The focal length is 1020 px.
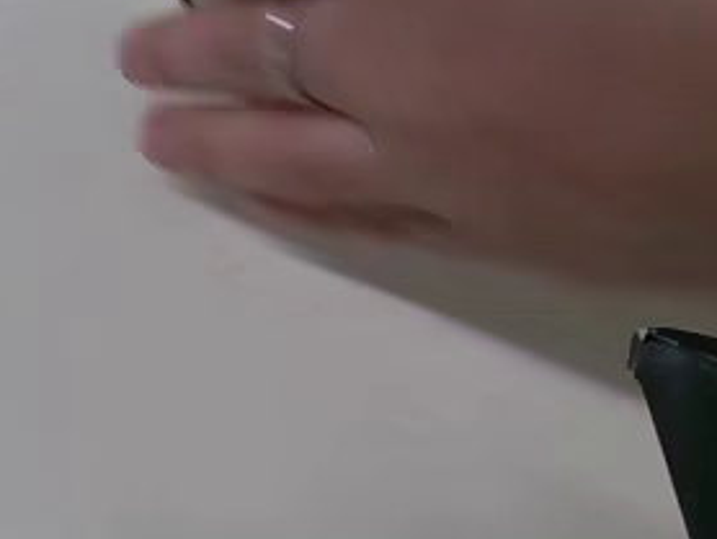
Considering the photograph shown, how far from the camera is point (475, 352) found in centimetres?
22.1

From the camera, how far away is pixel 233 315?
0.23m

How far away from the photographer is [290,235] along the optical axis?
23.9 centimetres

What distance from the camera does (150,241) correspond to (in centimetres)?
23.6

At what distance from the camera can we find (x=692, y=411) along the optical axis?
99 mm

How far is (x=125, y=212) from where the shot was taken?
0.785ft

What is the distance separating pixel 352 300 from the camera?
230 mm

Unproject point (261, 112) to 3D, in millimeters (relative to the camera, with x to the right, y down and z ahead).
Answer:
(-20, -31, 203)

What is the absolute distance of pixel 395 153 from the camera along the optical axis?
0.572 feet

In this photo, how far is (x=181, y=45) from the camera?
0.21m
